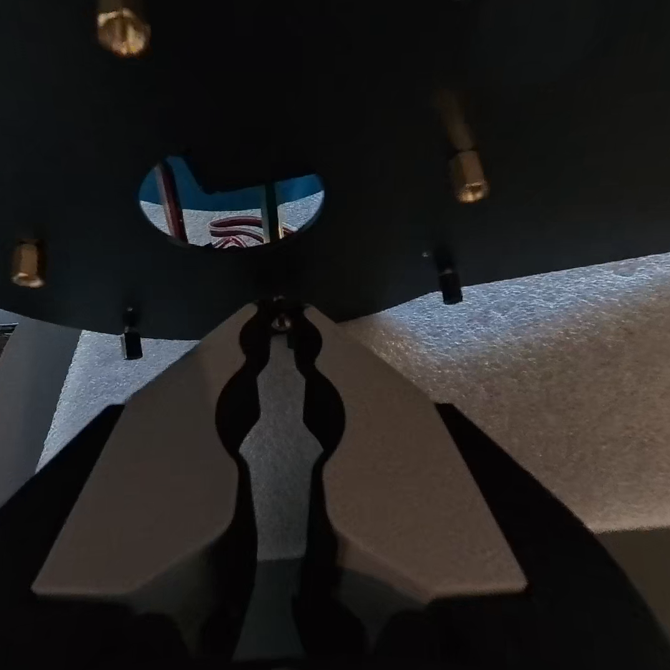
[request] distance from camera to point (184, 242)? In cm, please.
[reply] 12.1 centimeters.
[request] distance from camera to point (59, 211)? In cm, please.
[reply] 10.1 centimeters.
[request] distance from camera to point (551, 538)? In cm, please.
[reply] 7.3 centimeters.
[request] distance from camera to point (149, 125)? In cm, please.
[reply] 8.5 centimeters.
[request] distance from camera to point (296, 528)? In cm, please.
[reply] 13.8 centimeters.
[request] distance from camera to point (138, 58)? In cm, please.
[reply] 7.4 centimeters.
